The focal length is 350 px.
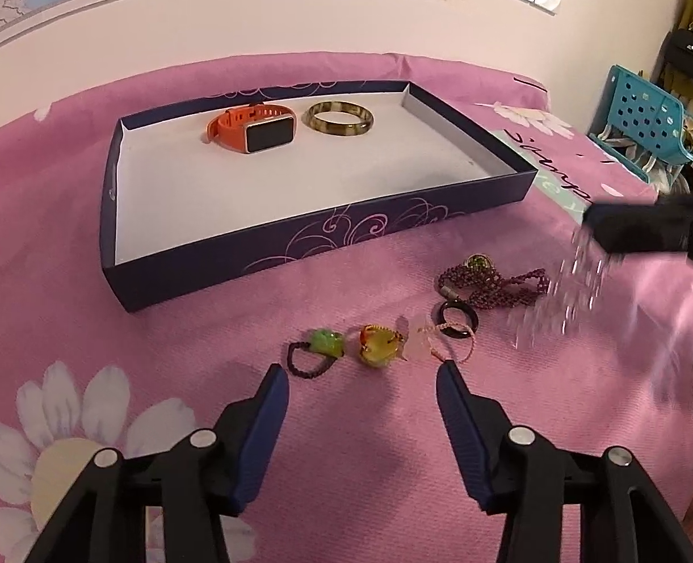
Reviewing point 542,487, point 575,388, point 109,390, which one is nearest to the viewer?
point 542,487

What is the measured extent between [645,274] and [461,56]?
40.7 centimetres

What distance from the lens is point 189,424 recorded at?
122 millimetres

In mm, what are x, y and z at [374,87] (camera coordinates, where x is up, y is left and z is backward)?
(202, -27, -323)

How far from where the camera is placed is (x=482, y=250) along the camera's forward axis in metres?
0.21

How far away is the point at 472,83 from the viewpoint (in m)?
0.45

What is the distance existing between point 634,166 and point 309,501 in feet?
3.17

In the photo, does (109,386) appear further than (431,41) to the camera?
No

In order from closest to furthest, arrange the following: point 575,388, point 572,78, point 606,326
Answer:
point 575,388 < point 606,326 < point 572,78

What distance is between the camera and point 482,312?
178 mm

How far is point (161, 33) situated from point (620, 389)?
1.594 feet

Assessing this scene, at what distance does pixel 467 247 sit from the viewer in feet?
0.69

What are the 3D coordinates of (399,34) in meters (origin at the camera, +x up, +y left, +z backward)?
(0.324, -0.065, -0.370)

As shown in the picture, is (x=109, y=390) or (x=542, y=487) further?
(x=109, y=390)

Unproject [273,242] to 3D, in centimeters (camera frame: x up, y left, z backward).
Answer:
(1.9, 3.6, -16.6)

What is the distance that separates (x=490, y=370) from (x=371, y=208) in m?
0.10

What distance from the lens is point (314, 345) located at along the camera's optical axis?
148 millimetres

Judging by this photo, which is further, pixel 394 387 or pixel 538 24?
pixel 538 24

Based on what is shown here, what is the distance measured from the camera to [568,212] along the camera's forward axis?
0.26m

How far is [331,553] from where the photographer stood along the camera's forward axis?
9.6cm

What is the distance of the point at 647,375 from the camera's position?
0.16 metres

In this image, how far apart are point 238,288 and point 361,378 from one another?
75 mm

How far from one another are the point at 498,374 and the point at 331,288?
94 mm
